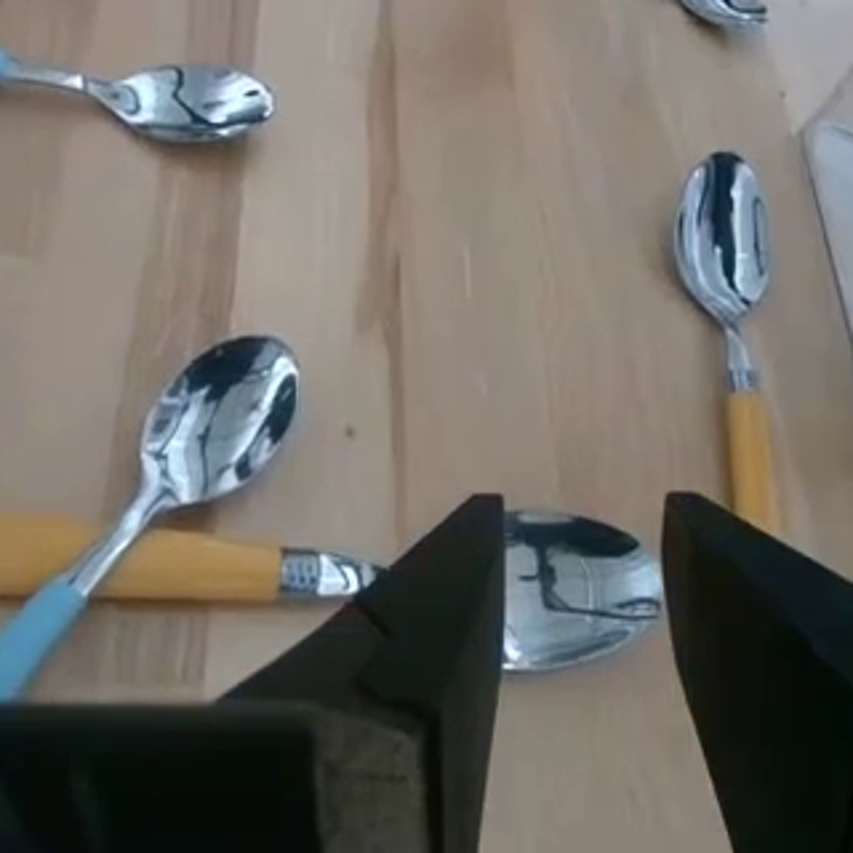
**What horizontal-and-vertical displacement aligns the gripper with the orange-handled spoon at (43, 547) in meters? Return JSON. Use signs: + is right and down.**
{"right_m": -0.106, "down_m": 0.041}

**Distance from the jaw tips to the orange-handled spoon at (43, 547) along the approach axis in meters? Return JSON.**
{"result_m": 0.058}

